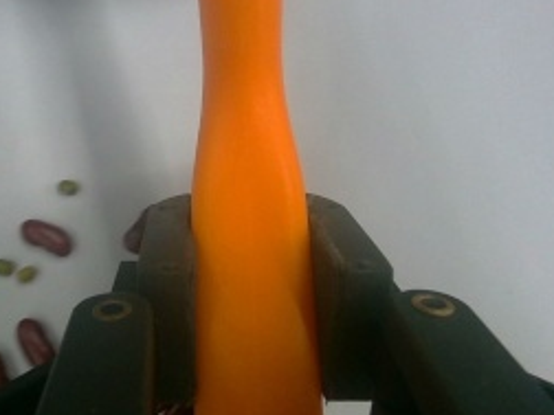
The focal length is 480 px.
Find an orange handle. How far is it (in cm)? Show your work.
Location: (247, 198)
Endpoints: (194, 243), (308, 240)
Span in pixels = √((308 − 194)² + (243 − 240)²) = 114 px
True span ≈ 1.9 cm
Depth = focal length × true span / span in pixels = 480 × 1.9 / 114 = 8.0 cm
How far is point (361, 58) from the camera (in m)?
0.173
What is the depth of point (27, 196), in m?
0.135
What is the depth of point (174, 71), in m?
0.153
